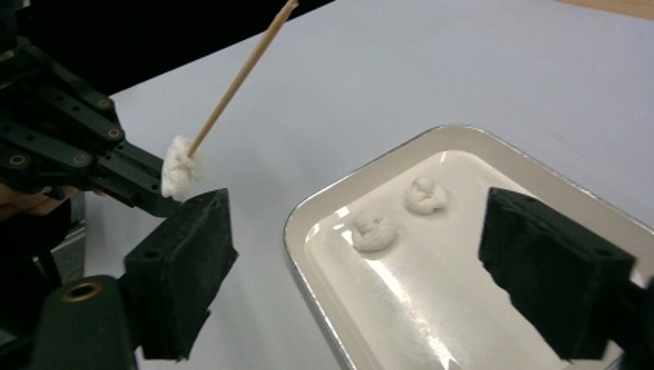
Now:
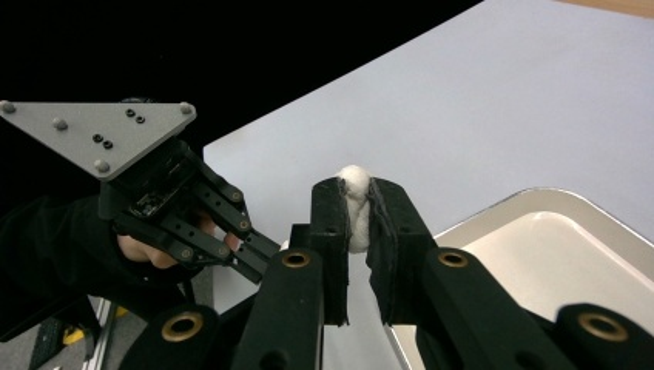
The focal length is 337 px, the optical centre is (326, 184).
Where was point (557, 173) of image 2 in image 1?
[464, 118]
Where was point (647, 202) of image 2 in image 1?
[540, 139]
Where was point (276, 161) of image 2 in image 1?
[172, 119]
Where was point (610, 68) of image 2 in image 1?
[504, 31]
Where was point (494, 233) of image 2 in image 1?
[407, 174]
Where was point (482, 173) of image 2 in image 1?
[394, 121]
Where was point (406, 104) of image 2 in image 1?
[318, 61]
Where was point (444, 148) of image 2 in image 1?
[357, 100]
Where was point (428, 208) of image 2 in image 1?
[340, 156]
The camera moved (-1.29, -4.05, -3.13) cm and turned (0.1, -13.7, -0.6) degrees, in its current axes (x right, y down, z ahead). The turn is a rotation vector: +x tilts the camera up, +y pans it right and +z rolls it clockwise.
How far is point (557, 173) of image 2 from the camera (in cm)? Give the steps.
Same point in image 1: (464, 118)
Lens distortion: small
With the camera's turn undone = (464, 118) rotated by (-0.1, 13.7, 0.6) degrees = (571, 111)
Parallax in y = 111 - 173 = -62 px
Pixels from centre = 111 - 184 = -73 px
Depth = (focal length · move down - pixels from centre · move ahead) / parallax = (337 · (-4.05) - (-73) · (-3.13)) / (-62) = (-1364.85 - 228.49) / (-62) = -1593.34 / (-62) = 25.7 cm
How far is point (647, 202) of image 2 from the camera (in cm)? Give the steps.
Same point in image 1: (540, 139)
Lens distortion: small
With the camera's turn undone = (540, 139) rotated by (-0.1, 13.7, 0.6) degrees = (677, 133)
Parallax in y = 133 - 202 = -69 px
Pixels from centre = 133 - 184 = -51 px
Depth = (focal length · move down - pixels from centre · move ahead) / parallax = (337 · (-4.05) - (-51) · (-3.13)) / (-69) = (-1364.85 - 159.63) / (-69) = -1524.48 / (-69) = 22.1 cm
